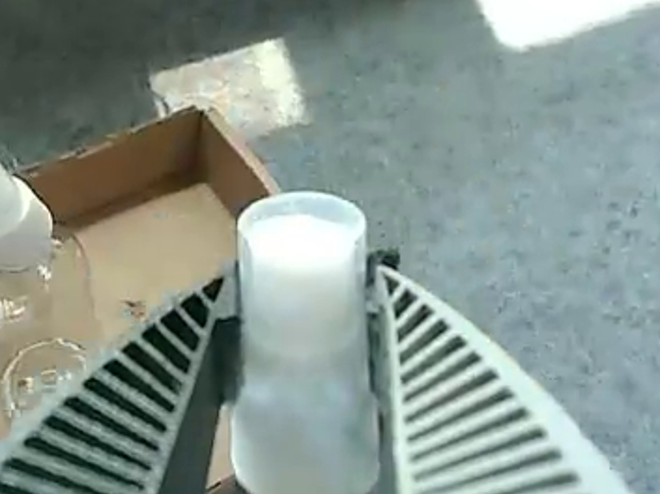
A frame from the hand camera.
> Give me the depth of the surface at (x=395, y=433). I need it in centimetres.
It's about 10.1 cm away.
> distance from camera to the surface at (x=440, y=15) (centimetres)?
It's 50.4 cm away.
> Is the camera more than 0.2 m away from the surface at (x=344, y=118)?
yes
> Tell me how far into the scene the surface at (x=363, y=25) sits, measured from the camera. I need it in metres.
Maybe 0.491 m.
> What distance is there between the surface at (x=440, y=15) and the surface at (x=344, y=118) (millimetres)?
Estimated: 110 mm.
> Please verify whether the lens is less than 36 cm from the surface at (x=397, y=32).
no
